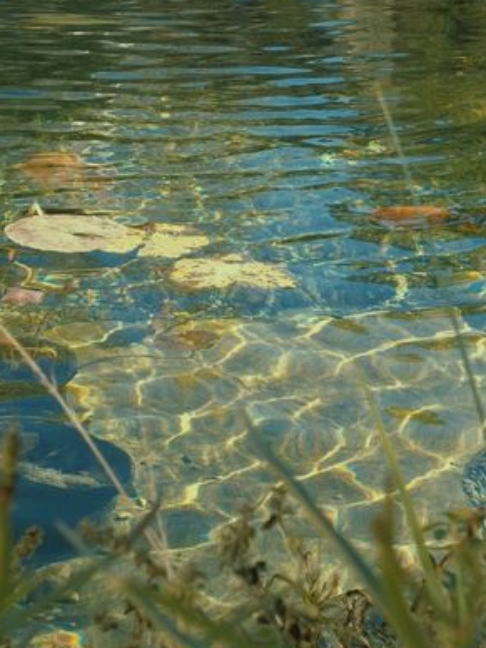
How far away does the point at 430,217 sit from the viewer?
5283 mm

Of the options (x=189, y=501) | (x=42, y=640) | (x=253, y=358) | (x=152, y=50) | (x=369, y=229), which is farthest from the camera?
(x=152, y=50)

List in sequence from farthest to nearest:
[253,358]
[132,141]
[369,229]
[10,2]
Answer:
[10,2]
[132,141]
[369,229]
[253,358]

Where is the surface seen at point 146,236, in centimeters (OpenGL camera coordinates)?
(-34, 30, -504)

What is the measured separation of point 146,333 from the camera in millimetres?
4207

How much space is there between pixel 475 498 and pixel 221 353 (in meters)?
1.01

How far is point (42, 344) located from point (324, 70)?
14.1 feet

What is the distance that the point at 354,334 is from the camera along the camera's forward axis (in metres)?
4.22

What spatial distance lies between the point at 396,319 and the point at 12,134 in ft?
8.86

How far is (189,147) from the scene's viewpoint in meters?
6.26

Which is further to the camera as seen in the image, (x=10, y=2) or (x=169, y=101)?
(x=10, y=2)

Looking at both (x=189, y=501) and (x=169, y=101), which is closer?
(x=189, y=501)

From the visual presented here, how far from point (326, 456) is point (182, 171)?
2.56 meters

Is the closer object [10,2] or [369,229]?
[369,229]

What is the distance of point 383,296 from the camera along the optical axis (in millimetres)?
4521

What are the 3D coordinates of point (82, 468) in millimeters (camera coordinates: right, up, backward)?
(-390, -351, -3512)

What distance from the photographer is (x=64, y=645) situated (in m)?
2.79

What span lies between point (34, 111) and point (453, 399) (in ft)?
12.0

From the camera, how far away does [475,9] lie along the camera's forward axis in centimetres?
1002

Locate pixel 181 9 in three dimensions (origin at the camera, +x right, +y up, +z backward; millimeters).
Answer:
(-426, 2170, -10122)

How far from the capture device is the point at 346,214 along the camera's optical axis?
210 inches

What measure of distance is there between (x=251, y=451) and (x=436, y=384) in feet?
2.06

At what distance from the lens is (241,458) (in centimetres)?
353
